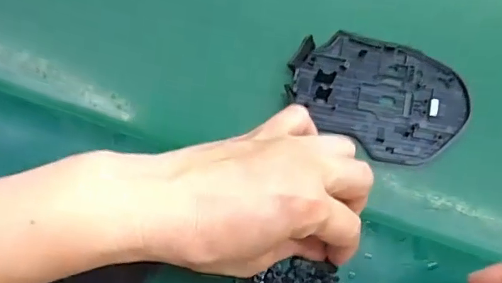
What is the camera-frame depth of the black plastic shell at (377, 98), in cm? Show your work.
Edge pixels: (297, 48), (458, 134)
Actual span parallel to the image plane ≈ 11.5 cm
Span in the image = sqrt((458 - 297)^2 + (134 - 48)^2) = 183 px
Focal length ≈ 480 px
Depth = focal length * actual span / span in the image = 480 * 11.5 / 183 = 30.2 cm
